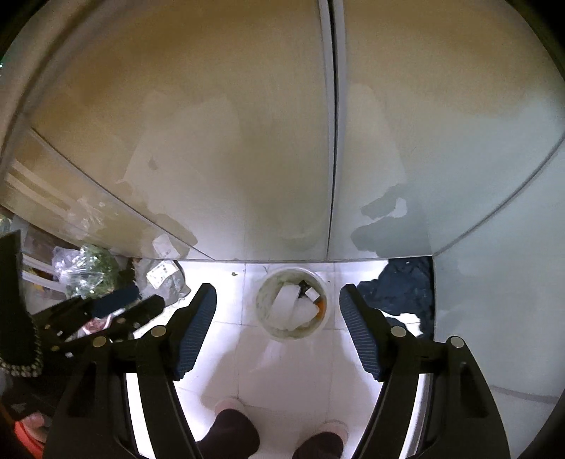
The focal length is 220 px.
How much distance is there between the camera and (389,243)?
439mm

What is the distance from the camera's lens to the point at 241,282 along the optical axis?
2.195 ft

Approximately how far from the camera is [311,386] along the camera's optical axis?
1.660 ft

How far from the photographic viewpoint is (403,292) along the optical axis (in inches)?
21.47

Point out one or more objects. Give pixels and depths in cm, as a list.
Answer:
- round white plastic bin [293, 303]: 55.6 cm
- crumpled dark blue cloth [403, 289]: 54.7 cm

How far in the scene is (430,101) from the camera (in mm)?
106

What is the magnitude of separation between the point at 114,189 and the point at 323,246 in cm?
41.9

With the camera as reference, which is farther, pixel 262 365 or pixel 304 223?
pixel 262 365

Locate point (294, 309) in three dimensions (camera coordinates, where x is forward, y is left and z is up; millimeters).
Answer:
(553, -46, -206)

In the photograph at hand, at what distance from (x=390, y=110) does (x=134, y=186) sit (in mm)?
297

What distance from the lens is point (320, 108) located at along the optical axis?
0.13 meters

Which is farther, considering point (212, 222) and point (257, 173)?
point (212, 222)

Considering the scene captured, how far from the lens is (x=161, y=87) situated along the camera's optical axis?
0.359 ft

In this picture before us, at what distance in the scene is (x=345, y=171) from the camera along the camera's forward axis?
206mm

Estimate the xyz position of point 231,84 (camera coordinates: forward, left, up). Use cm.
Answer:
(11.6, 3.1, 9.8)

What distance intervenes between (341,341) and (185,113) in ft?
2.05

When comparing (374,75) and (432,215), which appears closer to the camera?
(374,75)

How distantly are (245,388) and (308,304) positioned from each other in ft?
1.11
